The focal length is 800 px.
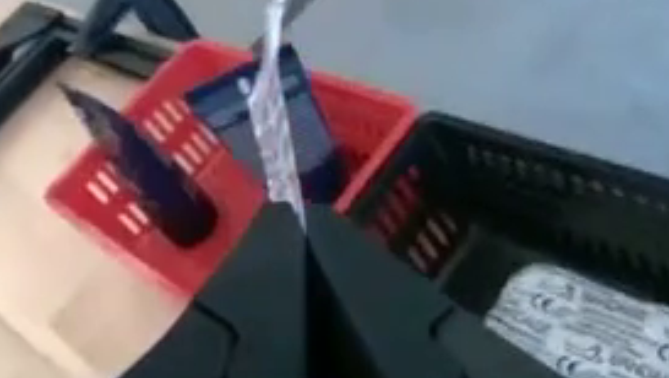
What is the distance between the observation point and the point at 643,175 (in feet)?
0.86

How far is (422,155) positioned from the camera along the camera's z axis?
309 millimetres

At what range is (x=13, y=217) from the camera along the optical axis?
18.39 inches

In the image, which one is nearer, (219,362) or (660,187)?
(219,362)

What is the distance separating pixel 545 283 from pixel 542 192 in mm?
34

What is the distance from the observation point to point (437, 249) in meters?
0.32

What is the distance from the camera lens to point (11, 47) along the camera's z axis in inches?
22.27

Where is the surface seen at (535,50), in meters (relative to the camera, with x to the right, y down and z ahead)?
(0.376, -0.266, 1.553)

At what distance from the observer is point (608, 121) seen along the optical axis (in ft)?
4.55

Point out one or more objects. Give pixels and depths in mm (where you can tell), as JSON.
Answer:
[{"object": "clear packet", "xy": [638, 330]}, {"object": "black bin", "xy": [626, 222], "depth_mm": 275}, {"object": "thin pale packet", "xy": [283, 123]}, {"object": "navy tube", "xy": [148, 170], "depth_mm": 349}]

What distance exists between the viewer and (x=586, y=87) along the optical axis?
1.45 metres

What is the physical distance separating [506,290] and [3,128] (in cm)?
38.1

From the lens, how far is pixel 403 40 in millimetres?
1715

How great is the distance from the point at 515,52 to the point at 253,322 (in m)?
1.56

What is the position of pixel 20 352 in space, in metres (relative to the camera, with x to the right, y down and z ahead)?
(-0.159, 0.083, 0.395)

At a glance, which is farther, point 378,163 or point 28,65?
point 28,65

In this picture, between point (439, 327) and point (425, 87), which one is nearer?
point (439, 327)

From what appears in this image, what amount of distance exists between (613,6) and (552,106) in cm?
26.3
